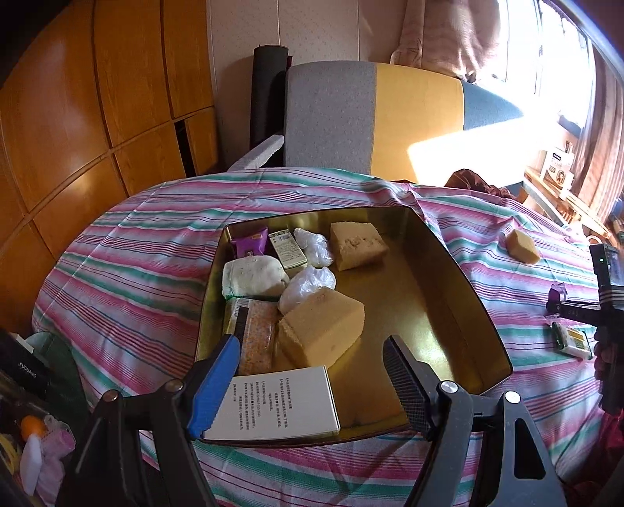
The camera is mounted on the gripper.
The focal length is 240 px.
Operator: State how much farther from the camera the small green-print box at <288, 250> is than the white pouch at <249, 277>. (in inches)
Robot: 1.6 inches
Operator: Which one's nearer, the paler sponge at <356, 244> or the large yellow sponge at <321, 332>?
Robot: the large yellow sponge
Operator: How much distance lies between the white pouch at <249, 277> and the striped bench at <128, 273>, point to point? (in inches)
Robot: 10.1 inches
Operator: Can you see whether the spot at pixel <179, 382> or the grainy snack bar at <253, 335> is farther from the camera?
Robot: the grainy snack bar at <253, 335>
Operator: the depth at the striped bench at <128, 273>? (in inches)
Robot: 12.9 inches
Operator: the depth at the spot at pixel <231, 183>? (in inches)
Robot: 20.2 inches
